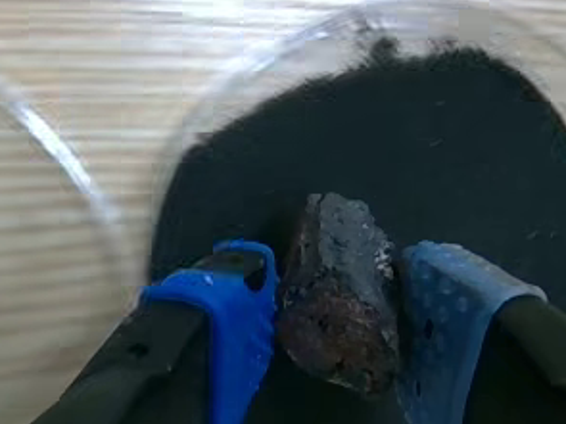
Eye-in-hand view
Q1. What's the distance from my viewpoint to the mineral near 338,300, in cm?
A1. ~13.7 centimeters

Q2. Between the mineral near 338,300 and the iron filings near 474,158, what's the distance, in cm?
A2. ~3.8 centimeters

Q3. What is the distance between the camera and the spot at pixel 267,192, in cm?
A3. ~13.2 centimeters

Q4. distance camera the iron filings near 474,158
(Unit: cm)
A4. ~14.5 centimeters

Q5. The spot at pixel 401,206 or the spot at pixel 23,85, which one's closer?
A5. The spot at pixel 23,85

